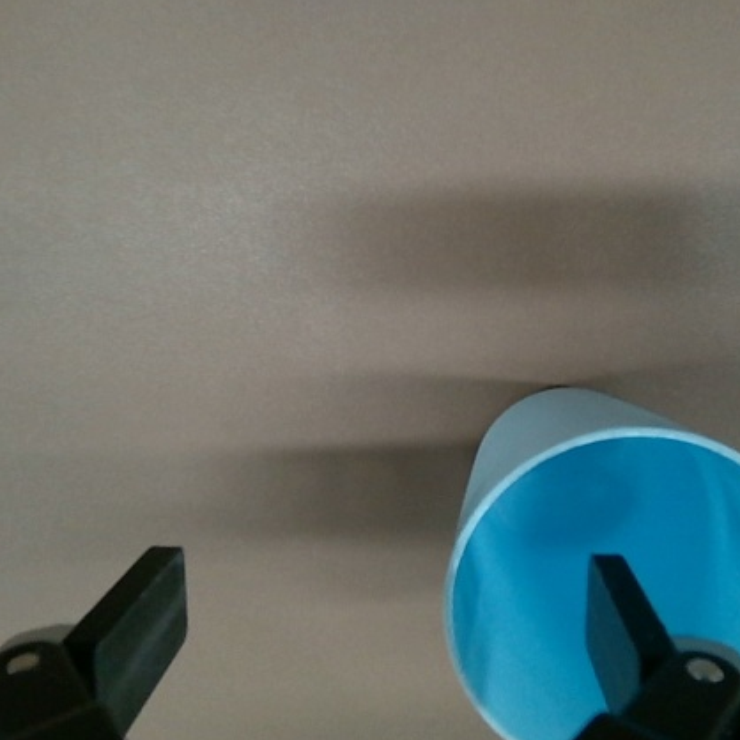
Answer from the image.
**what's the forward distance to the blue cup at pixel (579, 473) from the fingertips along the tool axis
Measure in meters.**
Around 0.055 m

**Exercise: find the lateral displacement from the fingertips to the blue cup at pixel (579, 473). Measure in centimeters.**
5.8 cm right

